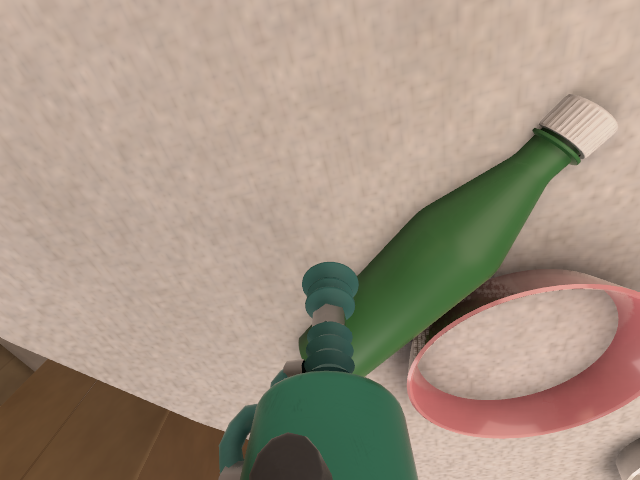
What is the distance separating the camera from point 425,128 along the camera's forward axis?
5.44 inches

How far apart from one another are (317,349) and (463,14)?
144 millimetres

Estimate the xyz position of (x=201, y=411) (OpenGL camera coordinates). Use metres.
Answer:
(-0.117, -0.169, -0.275)

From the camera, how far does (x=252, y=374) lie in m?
0.247

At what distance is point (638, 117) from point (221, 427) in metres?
0.389

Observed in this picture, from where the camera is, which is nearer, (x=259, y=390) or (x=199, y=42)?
(x=199, y=42)

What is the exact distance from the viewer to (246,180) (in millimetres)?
155

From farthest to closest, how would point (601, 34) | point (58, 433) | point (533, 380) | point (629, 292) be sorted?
point (58, 433) → point (533, 380) → point (629, 292) → point (601, 34)

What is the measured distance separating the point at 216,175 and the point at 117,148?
52mm

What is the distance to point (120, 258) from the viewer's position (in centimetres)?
18.6

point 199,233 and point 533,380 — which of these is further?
point 533,380

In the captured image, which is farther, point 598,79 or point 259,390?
point 259,390

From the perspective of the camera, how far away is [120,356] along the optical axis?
0.239 metres

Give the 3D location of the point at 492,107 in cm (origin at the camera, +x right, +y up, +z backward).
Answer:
(8.2, 6.3, -13.2)

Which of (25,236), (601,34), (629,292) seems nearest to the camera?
(601,34)

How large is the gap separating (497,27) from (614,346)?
0.795 feet

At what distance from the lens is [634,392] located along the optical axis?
0.202m

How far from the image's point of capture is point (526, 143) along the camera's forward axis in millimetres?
140

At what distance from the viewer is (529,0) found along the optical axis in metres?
0.112

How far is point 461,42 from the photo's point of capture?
0.394ft

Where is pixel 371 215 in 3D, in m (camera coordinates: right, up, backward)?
(0.030, 0.014, -0.163)

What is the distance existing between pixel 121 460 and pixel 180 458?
15.0cm

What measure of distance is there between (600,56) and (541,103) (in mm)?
25
